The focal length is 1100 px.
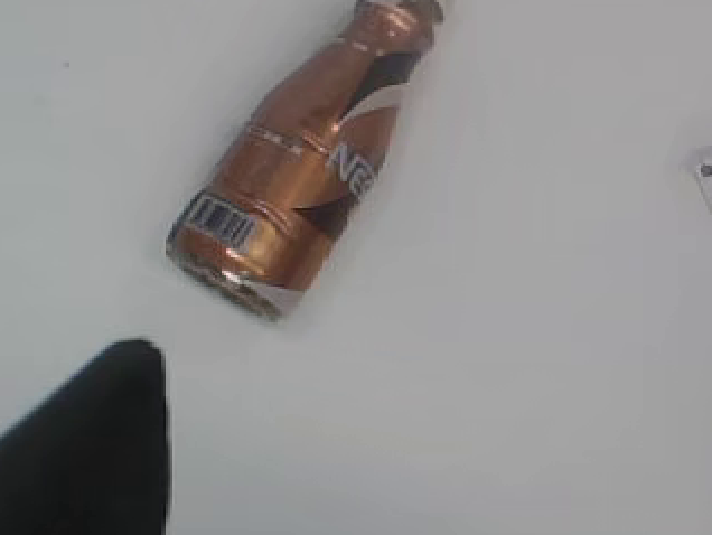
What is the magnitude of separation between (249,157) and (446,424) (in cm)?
13.9

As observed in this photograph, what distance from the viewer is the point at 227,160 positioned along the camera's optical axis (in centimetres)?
43.4

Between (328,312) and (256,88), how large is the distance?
0.103m

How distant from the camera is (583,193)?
19.10 inches

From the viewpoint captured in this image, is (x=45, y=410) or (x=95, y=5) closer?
(x=45, y=410)

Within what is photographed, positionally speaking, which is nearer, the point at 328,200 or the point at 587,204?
the point at 328,200

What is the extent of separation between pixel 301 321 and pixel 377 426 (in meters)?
0.053

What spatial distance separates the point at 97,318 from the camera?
464 mm

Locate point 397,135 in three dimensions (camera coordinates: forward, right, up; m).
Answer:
(0.483, 0.018, 0.058)

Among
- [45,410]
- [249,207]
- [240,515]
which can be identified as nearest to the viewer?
[45,410]

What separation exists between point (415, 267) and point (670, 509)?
0.479ft

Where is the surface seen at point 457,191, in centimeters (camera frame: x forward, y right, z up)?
(48.1, 4.5, 3.3)

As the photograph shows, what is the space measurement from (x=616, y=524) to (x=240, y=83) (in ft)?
0.803

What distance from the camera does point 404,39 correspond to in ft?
1.455

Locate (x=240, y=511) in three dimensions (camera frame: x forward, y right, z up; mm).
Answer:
(458, -45, -95)

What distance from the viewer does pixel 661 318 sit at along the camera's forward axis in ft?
1.576

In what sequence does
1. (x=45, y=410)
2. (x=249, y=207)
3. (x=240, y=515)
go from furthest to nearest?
1. (x=240, y=515)
2. (x=249, y=207)
3. (x=45, y=410)

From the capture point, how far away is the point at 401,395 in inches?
18.43

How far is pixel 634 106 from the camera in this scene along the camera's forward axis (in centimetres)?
49.3

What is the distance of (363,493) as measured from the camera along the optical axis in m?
0.462

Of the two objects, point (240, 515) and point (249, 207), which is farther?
point (240, 515)

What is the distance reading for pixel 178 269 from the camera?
18.43 inches

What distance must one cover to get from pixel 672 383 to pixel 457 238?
0.111 meters
